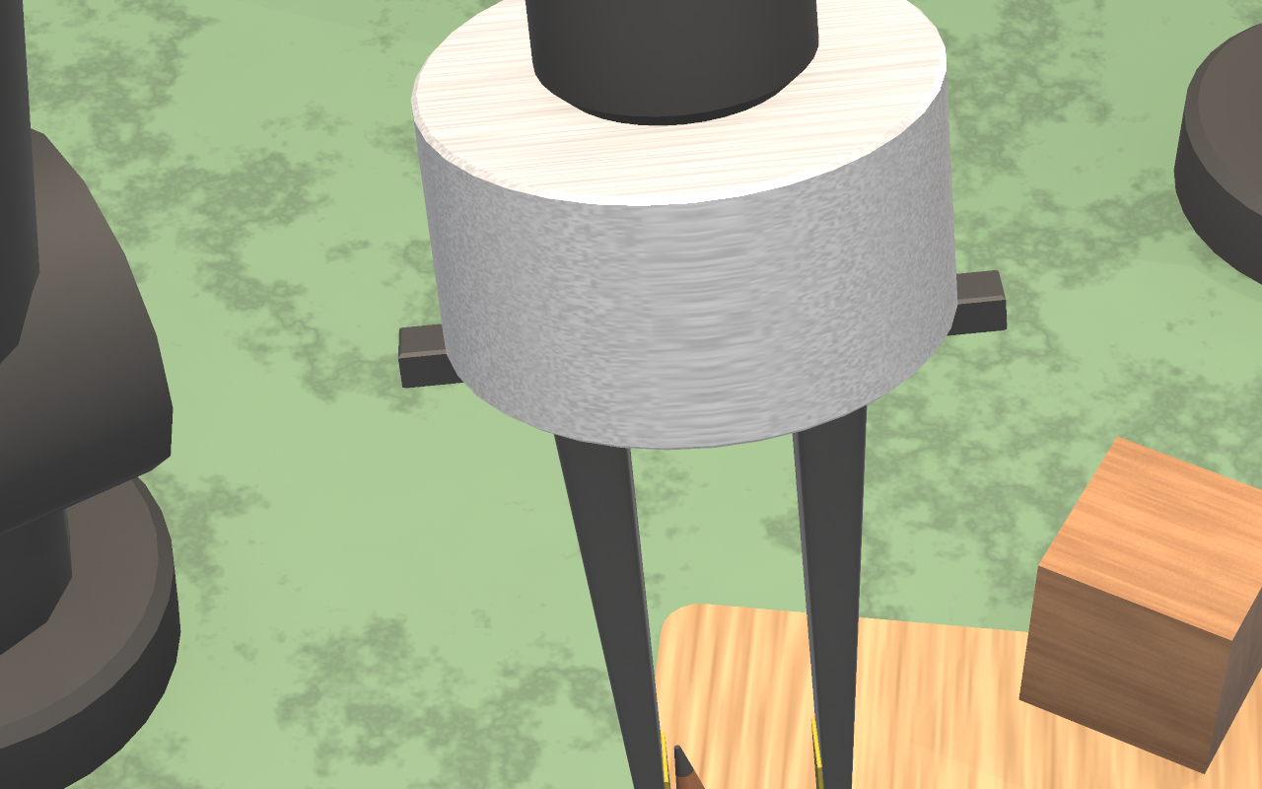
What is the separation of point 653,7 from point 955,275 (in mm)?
68

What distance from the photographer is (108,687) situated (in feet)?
3.17

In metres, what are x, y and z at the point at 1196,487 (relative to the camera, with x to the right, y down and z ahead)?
(0.159, 0.026, 0.987)

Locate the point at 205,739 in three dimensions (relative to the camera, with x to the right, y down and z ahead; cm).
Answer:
(-12.1, 9.8, 99.4)

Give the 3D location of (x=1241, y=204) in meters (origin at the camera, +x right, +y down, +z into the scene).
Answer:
(0.194, -0.060, 1.117)

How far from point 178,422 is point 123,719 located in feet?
0.43

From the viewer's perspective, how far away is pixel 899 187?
477 millimetres

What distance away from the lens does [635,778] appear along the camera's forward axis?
1.803 feet

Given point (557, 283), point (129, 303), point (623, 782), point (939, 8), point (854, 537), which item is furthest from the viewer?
point (939, 8)

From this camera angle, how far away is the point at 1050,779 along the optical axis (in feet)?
3.23

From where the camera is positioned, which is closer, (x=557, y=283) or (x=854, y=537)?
(x=557, y=283)

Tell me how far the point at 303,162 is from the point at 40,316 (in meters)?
0.28

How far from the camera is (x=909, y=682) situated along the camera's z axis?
100.9 centimetres

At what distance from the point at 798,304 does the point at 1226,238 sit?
680 millimetres

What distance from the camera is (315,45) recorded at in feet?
3.98

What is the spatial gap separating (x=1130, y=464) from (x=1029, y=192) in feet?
0.63

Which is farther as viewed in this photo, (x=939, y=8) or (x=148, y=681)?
(x=939, y=8)

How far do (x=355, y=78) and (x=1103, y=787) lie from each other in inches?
15.09

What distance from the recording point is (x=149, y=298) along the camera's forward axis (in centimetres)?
112.2

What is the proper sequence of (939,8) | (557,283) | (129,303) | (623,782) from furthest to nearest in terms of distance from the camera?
(939,8)
(623,782)
(129,303)
(557,283)

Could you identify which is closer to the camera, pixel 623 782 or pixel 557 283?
pixel 557 283

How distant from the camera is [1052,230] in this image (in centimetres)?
115.2

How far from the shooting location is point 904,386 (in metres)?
1.10
